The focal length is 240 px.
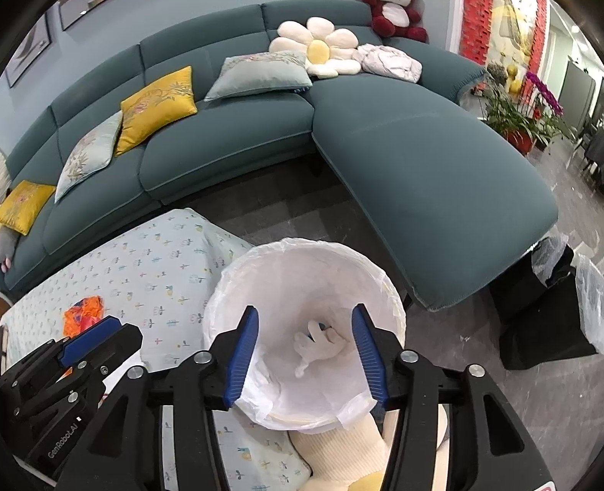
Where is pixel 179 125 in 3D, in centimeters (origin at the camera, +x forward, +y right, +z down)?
(77.2, -48.7, -48.1)

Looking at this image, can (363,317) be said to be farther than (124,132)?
No

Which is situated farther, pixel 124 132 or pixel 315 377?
pixel 124 132

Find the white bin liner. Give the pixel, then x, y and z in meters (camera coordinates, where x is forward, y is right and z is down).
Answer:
[303, 271], at (0.388, 0.003, 0.043)

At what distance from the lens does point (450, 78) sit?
81.4 cm

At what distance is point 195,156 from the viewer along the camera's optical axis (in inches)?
29.26

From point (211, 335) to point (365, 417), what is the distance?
31.2 centimetres

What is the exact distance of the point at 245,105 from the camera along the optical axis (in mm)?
790

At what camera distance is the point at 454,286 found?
0.41m

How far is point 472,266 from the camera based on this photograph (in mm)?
405

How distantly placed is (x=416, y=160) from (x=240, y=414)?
63.7 cm

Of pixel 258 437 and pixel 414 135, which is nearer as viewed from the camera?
pixel 258 437

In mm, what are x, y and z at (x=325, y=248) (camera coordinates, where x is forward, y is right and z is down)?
(338, 33, 5)

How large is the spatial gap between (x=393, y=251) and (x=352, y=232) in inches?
16.63

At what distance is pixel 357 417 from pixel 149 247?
1.506 ft

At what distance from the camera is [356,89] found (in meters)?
0.82

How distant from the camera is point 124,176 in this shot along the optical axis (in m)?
0.71

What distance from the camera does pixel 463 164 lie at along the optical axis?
20.02 inches
